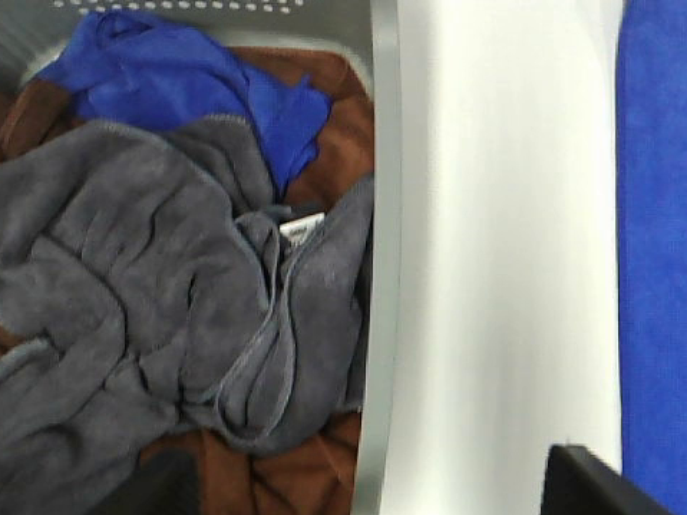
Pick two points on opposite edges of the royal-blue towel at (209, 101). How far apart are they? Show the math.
Physical size ≈ 16.2 cm
Edges: (68, 45), (315, 143)
Size in the image = √((315 - 68)² + (143 - 45)²) = 266 px
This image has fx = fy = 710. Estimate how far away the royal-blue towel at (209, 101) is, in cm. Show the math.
Distance from the camera = focal length · physical size / size in the image = 710 · 16.2 / 266 = 43.2 cm
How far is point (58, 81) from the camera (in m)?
0.425
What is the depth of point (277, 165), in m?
0.408
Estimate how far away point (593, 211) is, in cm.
43.1
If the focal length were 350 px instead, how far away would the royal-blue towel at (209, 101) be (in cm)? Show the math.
Distance from the camera = focal length · physical size / size in the image = 350 · 16.2 / 266 = 21.3 cm
